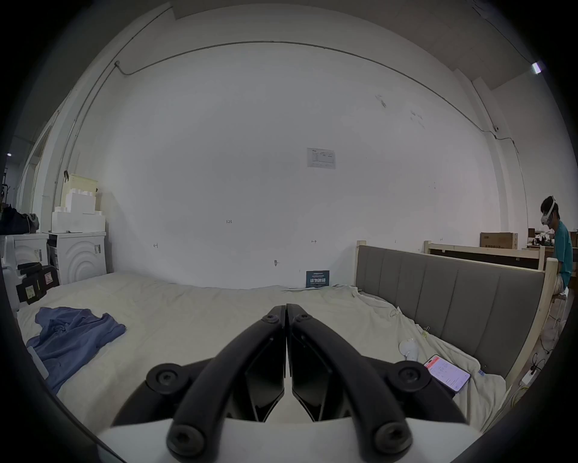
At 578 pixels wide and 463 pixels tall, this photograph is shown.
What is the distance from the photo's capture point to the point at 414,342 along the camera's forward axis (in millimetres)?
382

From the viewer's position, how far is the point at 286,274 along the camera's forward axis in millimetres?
1209

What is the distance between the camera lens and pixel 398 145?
1315 mm

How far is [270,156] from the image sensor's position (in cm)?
119.4

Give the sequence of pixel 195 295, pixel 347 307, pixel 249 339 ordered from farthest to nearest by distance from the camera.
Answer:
1. pixel 195 295
2. pixel 347 307
3. pixel 249 339

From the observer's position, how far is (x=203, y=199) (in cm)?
114.6

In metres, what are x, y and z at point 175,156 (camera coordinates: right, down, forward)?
(-0.931, -0.616, 1.111)

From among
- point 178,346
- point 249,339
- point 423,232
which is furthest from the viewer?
point 423,232

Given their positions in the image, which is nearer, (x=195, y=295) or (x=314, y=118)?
(x=195, y=295)

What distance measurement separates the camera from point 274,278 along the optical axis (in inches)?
47.23

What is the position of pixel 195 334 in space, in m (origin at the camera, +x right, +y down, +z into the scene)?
(-0.350, 0.380, 0.504)

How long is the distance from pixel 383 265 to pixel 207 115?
1.704 m

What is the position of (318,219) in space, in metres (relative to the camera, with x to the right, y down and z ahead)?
(0.212, -0.089, 1.235)

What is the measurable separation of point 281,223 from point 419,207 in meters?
1.337

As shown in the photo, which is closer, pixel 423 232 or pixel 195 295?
pixel 195 295

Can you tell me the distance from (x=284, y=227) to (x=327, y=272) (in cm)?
46.1

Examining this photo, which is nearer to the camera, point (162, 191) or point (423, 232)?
point (162, 191)

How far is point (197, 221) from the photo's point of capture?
1.144 metres

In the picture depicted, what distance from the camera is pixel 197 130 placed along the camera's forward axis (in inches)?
44.32

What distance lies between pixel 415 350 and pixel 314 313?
474 millimetres

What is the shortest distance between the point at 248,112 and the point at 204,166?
1.903ft

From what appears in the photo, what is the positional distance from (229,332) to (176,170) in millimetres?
1235

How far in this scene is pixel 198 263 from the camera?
114.2 cm
